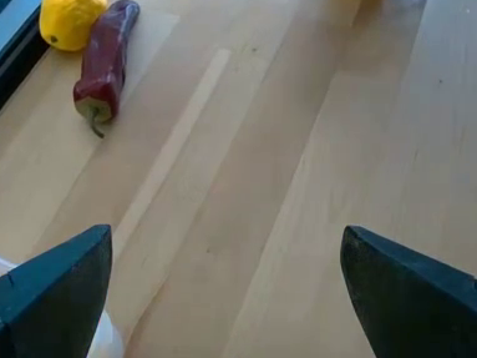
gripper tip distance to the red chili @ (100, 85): 210 mm
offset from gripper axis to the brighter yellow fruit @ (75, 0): left by 106 mm / up by 75 mm
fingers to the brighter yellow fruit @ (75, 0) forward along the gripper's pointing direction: 250 mm
